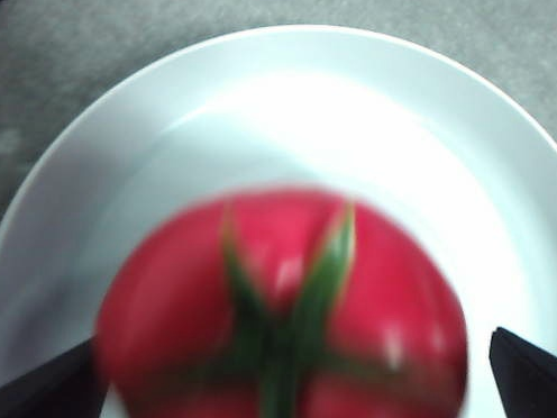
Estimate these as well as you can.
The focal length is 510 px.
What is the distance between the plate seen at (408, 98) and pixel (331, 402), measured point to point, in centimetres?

11.0

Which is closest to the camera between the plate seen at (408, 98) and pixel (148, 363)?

pixel (148, 363)

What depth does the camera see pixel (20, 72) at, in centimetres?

16.9

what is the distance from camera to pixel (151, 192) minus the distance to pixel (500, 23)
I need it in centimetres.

-2.4

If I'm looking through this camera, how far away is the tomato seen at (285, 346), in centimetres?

9.2

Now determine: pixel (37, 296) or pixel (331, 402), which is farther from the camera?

pixel (37, 296)

